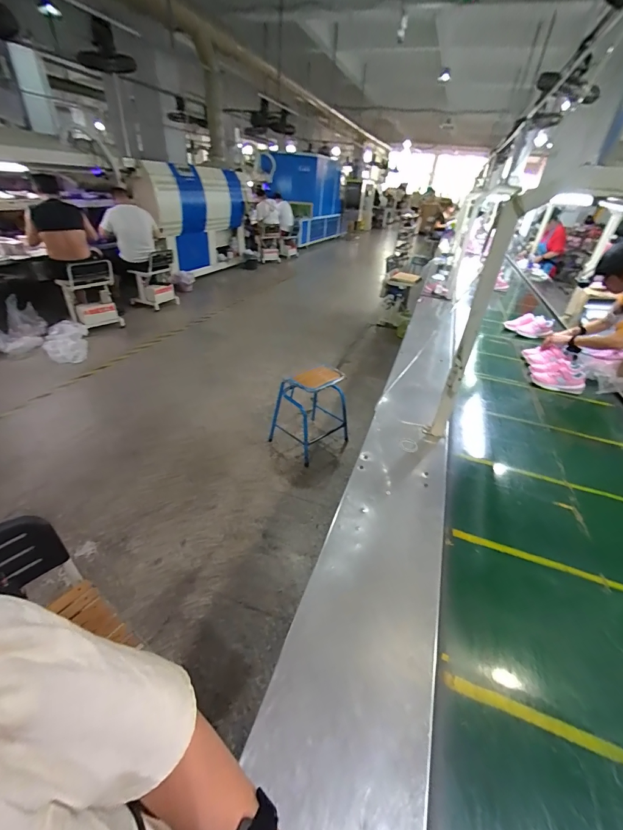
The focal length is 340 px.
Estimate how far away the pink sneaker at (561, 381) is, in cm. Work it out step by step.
Opposite edges: (530, 377), (585, 386)
Physical size across the line of sight ≈ 25.1 cm
Size in pixels = √((585 − 530)² + (386 − 377)²) = 56 px
Distance from the camera = focal length × physical size ÷ size in pixels = 340 × 25.1 ÷ 56 = 152.4 cm
